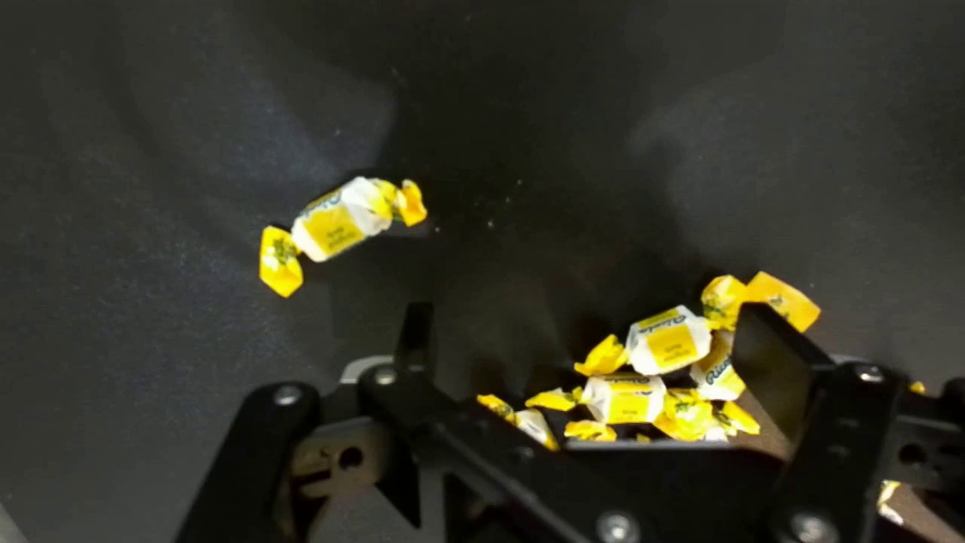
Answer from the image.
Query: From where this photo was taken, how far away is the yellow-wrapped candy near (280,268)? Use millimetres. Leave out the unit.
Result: 156
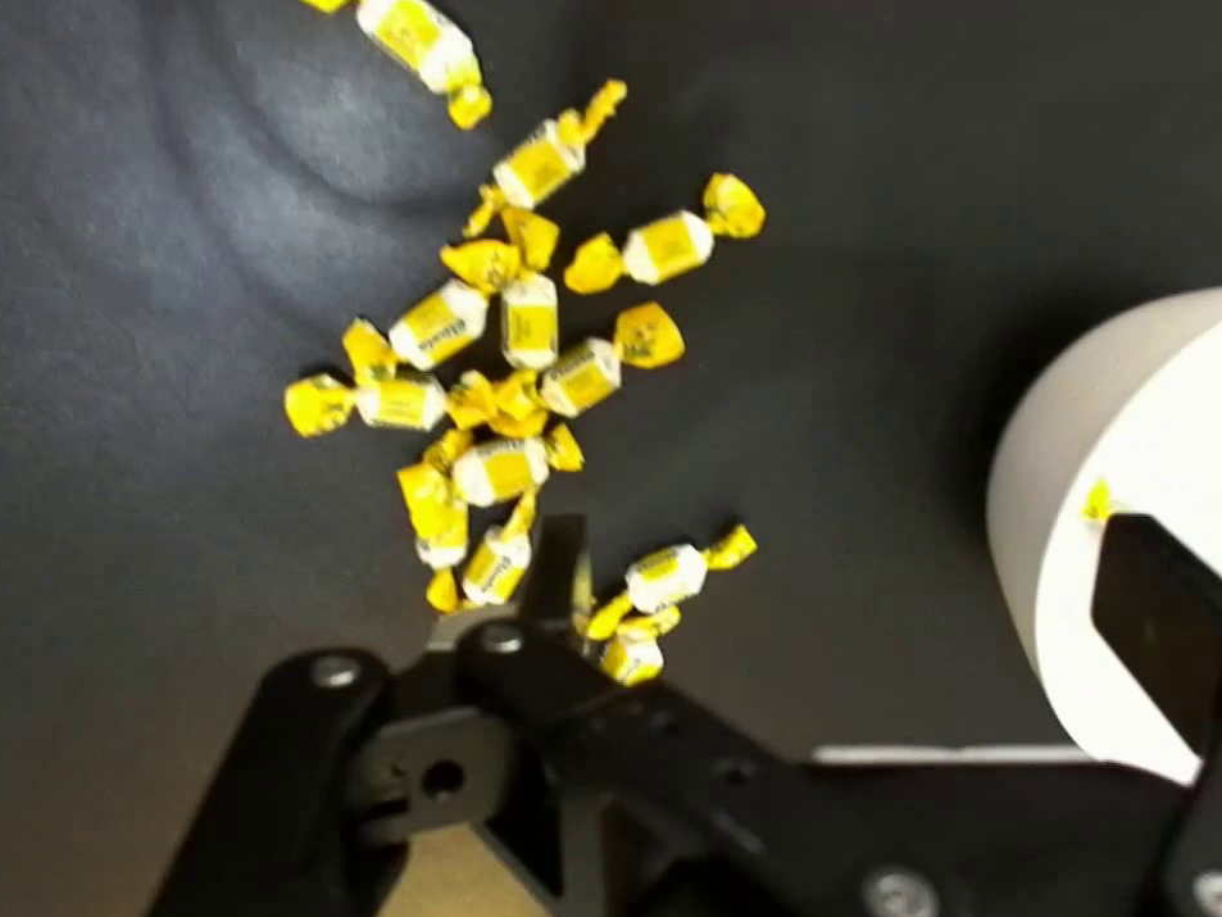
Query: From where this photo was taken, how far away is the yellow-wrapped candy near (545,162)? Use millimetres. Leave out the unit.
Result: 247
